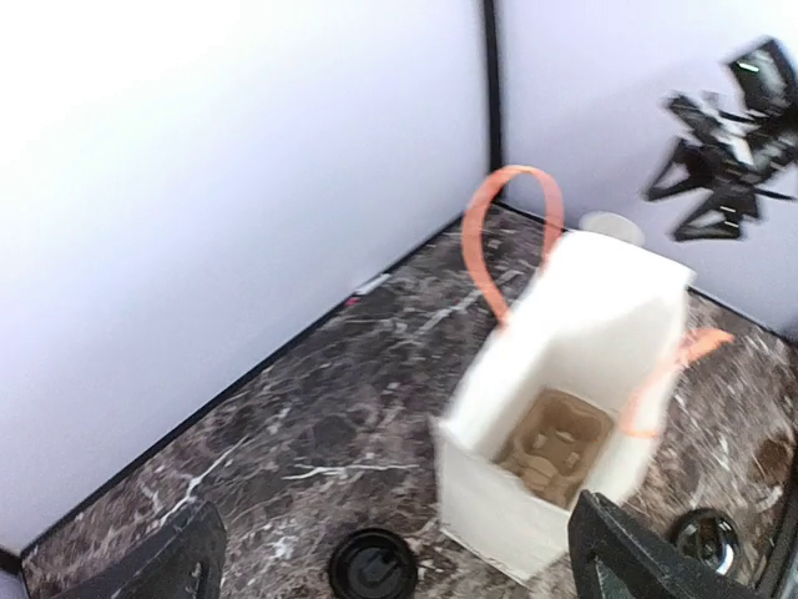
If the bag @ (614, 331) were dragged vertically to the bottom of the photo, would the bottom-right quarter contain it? Yes
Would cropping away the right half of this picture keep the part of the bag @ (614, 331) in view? No
